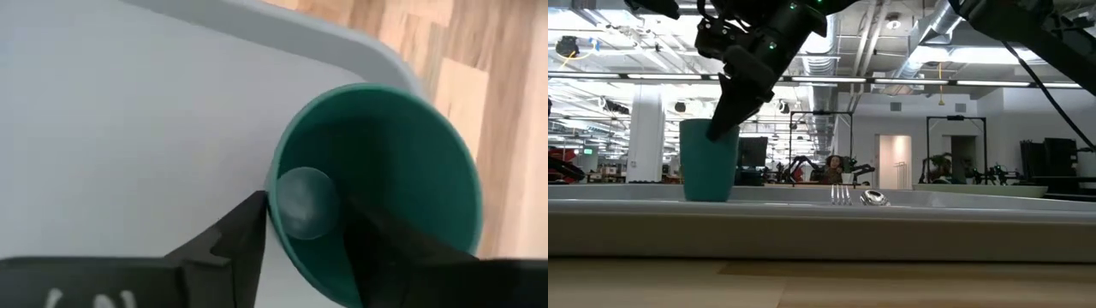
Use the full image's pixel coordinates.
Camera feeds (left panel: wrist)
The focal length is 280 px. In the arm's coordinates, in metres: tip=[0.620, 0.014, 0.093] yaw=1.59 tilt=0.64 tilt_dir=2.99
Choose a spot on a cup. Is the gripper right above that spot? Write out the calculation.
Cup: at (377, 189)
Going straight down, the gripper lands at: (284, 212)
Offset right in the image ≈ 0.038 m
Offset up in the image ≈ 0.008 m
Image right, in the arm's axes = (cos(yaw), sin(yaw)) = (cos(1.59), sin(1.59)) = (-0.019, 1.000)
Image up, in the arm's axes = (-sin(yaw), cos(yaw)) = (-1.000, -0.019)
Move = offset right × image right + offset up × image up = 0.038 × (-0.019, 1.000) + 0.008 × (-1.000, -0.019) = (-0.009, 0.038) m
Target = tip + move = (0.620, 0.014) + (-0.009, 0.038) = (0.611, 0.052) m
Distance to move = √((-0.009)² + 0.038²) = 0.039 m
Lined up (within 0.02 m)? 0.039 ≥ 0.02, so no
